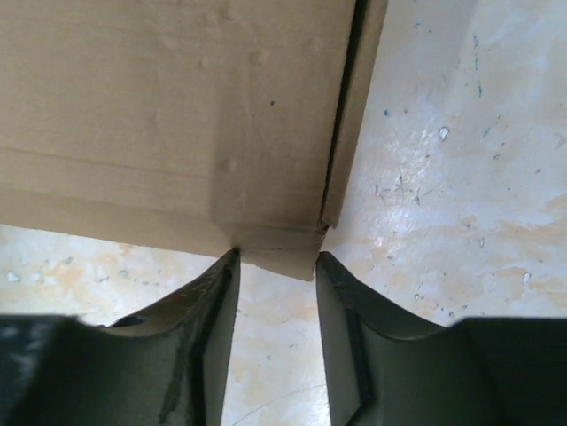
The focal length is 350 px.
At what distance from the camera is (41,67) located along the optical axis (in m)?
0.12

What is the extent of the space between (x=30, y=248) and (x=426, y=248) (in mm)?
219

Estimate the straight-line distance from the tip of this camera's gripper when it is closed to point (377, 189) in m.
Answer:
0.06

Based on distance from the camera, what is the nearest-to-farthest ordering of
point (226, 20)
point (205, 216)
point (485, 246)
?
point (226, 20)
point (205, 216)
point (485, 246)

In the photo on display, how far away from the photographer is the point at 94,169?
0.420ft

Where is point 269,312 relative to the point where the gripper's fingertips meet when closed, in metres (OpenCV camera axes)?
(-0.004, 0.034, 0.045)

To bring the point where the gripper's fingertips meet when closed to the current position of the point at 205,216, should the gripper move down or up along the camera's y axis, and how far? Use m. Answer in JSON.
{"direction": "up", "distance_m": 0.020}

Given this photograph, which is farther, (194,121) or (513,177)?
(513,177)

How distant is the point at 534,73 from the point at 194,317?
157 millimetres

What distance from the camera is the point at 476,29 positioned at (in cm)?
13.5

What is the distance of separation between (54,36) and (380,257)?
0.16 meters

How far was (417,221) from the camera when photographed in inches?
6.49

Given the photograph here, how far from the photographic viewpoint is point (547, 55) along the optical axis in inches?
5.32

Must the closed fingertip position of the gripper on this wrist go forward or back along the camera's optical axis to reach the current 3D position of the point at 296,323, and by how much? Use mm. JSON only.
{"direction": "forward", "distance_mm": 45}

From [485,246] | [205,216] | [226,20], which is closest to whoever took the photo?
[226,20]

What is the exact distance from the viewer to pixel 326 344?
0.12m

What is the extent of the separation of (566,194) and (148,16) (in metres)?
0.18

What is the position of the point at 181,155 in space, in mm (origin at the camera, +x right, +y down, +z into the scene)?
(-37, -21, 124)

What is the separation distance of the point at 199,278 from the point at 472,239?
0.13 m

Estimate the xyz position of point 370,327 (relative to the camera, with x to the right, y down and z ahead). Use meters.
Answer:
(0.018, 0.023, 0.072)

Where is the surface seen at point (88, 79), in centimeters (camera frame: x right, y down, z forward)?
(-6.6, -4.6, 11.6)

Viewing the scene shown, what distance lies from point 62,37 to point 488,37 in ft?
0.51

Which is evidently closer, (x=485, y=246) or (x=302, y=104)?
(x=302, y=104)

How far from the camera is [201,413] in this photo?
0.257 feet

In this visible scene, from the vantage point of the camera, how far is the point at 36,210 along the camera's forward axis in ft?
0.49

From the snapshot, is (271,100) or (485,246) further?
(485,246)

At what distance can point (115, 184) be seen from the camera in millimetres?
130
